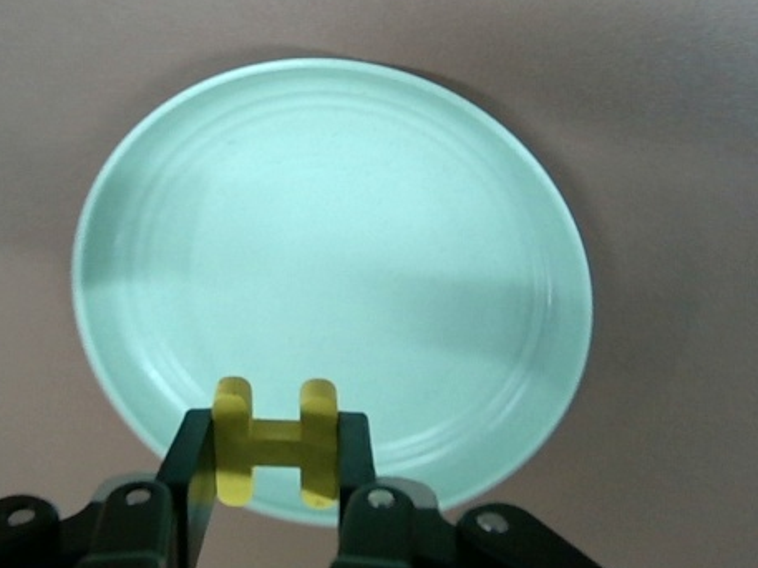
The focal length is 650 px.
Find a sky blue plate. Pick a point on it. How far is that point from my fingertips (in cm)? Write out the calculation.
Where the fingertips would meet: at (274, 467), depth ≈ 16.4 cm
Sky blue plate: at (307, 218), depth ≈ 25.8 cm
Ahead = object depth − fingertip depth = 25.8 − 16.4 = 9.4 cm
Right of the fingertips ≈ 0.7 cm
Down from the fingertips ≈ -6.5 cm
Distance = √(ahead² + right² + down²) = √(9.4² + 0.7² + (-6.5)²) = 11.4 cm
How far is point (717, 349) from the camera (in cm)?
25.8
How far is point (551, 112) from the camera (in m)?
0.234
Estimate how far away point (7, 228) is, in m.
0.283
